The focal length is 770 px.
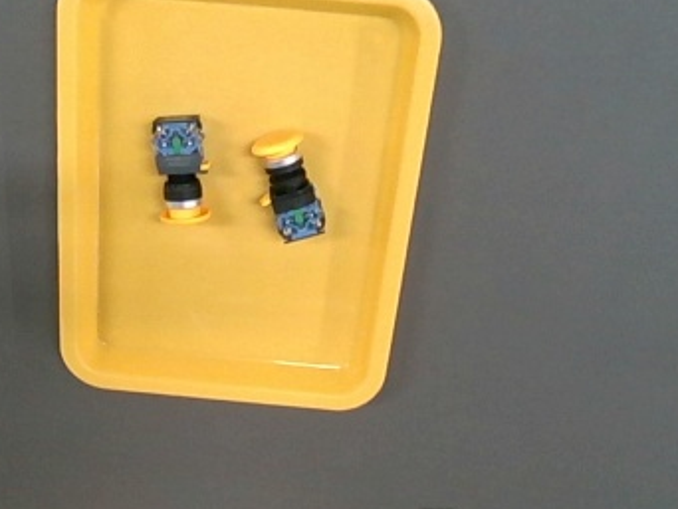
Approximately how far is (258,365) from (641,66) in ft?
1.21

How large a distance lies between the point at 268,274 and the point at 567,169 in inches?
9.53

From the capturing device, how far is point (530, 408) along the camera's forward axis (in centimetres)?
68.1

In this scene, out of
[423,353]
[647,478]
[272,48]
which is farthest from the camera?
[647,478]

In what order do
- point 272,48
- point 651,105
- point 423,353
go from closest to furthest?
point 272,48, point 651,105, point 423,353

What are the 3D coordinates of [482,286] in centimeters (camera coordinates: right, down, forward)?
(11.3, 2.6, 63.8)

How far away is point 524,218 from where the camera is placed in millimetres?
621

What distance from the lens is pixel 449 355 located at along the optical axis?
657mm

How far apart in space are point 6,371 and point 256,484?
24.5cm

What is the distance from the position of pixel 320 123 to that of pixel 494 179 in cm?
14.0

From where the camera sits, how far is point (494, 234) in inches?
24.57

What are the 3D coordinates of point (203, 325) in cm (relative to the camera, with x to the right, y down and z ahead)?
(-11.3, 5.9, 63.0)

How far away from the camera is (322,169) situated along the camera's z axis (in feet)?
1.95

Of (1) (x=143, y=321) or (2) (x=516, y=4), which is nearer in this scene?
(2) (x=516, y=4)

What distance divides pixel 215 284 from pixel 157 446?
0.549 feet

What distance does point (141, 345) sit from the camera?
63.2 centimetres

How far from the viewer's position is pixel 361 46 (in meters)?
0.57

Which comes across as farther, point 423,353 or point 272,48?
point 423,353

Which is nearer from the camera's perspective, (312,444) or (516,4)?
(516,4)

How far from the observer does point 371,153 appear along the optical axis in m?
0.59

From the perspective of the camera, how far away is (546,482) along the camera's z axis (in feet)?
2.32

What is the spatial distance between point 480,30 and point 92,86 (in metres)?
0.28

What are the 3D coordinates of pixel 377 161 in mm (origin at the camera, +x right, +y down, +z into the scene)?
(28, -71, 595)
